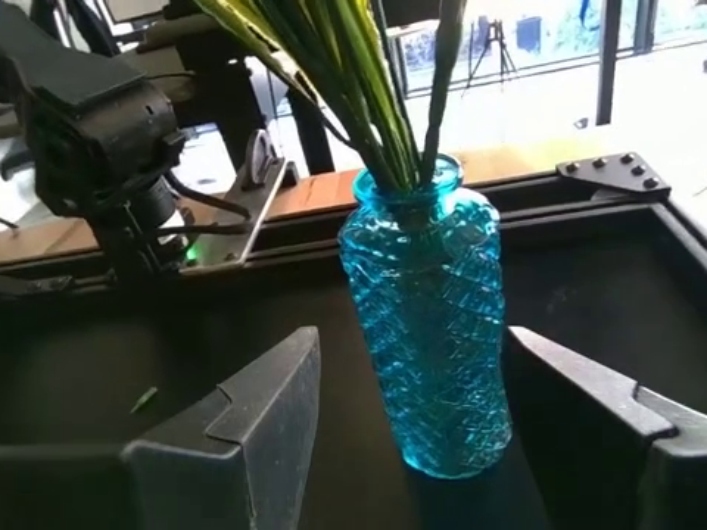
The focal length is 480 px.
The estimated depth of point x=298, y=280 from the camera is 351 millimetres.
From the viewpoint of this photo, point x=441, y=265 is 148 millimetres away.
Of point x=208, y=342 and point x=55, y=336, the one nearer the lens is point x=208, y=342.
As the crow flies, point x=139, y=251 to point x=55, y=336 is 100 millimetres.
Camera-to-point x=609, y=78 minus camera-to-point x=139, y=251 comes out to 1642 millimetres.
